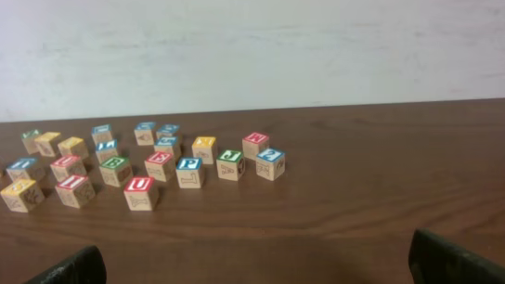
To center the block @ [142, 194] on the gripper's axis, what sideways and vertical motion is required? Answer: You'd move 12.7 cm left and 12.1 cm down.
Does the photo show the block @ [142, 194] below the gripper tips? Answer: No.
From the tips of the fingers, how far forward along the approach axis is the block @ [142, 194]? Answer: Estimated 23.5 cm.
